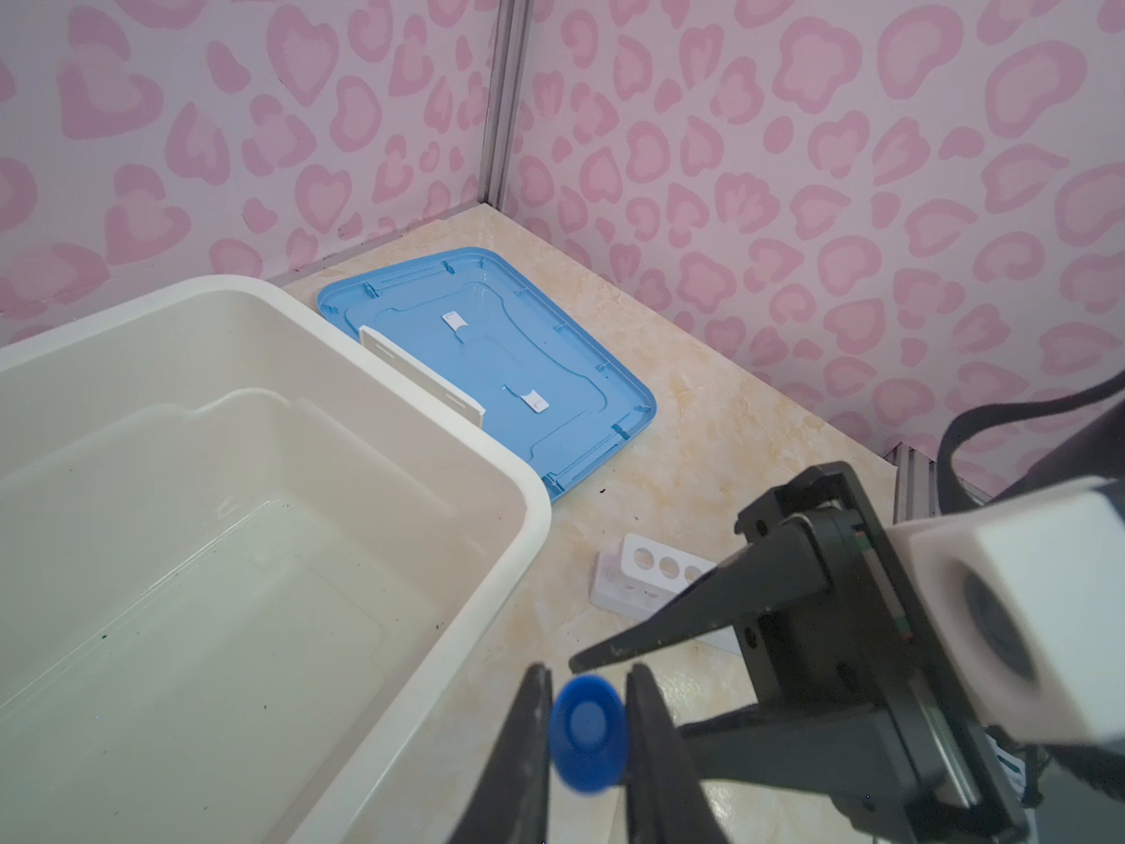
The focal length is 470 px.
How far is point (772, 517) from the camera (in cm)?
18.1
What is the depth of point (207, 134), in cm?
41.6
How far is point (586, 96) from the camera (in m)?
0.655
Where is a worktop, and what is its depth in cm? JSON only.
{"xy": [731, 408], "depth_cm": 60.5}
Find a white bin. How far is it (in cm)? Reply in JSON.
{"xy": [512, 503], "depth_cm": 24.2}
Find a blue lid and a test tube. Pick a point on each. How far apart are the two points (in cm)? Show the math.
Blue lid: at (498, 350), depth ≈ 53.5 cm
Test tube: at (589, 730), depth ≈ 7.4 cm
Difference in the image plane ≈ 15.6 cm
Depth difference = 53.5 - 7.4 = 46.1 cm
Straight-line distance = sqrt(difference in the image plane^2 + depth difference^2) = sqrt(15.6^2 + 46.1^2) = 48.7 cm
